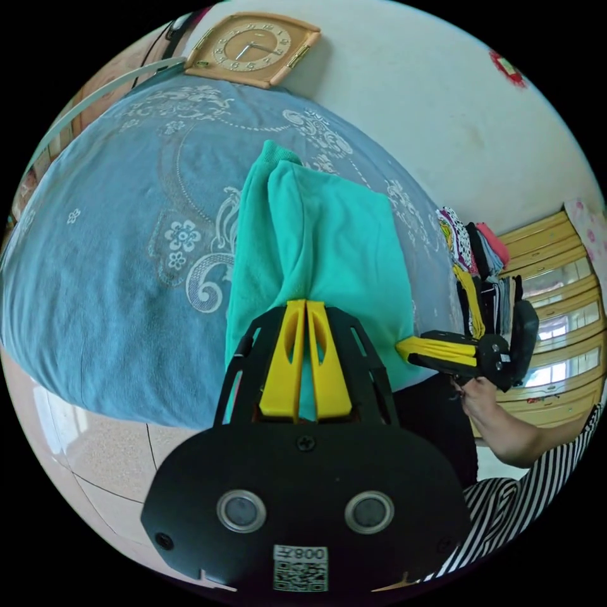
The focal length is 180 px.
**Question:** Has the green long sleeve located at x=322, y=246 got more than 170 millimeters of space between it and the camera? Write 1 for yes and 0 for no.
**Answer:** 1

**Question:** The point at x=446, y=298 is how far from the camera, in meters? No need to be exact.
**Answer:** I'd say 0.62 meters.

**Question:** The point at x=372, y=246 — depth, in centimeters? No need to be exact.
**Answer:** Its depth is about 30 centimeters.

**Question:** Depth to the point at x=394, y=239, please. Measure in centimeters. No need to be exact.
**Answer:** Looks like 34 centimeters.

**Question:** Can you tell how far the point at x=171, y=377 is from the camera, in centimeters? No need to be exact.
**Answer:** It's about 14 centimeters away.

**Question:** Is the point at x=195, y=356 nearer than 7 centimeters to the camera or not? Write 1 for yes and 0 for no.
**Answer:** 0

